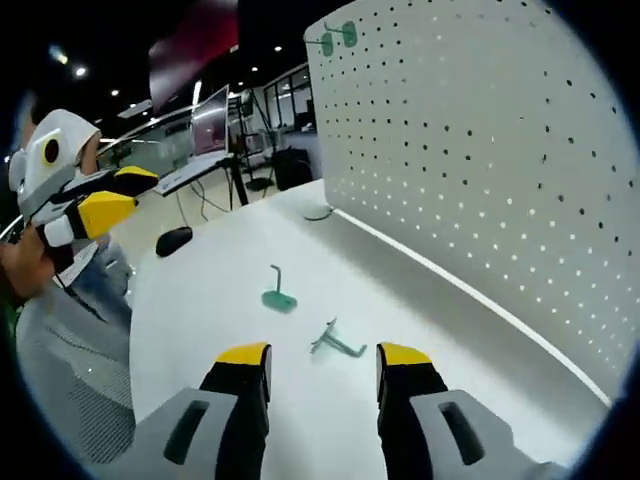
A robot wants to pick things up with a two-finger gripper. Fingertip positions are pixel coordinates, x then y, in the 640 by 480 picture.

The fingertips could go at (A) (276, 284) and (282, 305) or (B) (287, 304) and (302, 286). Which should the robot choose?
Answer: A

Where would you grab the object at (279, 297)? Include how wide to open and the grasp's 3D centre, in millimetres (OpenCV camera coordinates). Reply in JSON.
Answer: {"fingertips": [[274, 306], [290, 282]], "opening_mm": 41, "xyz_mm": [-48, 55, 243]}

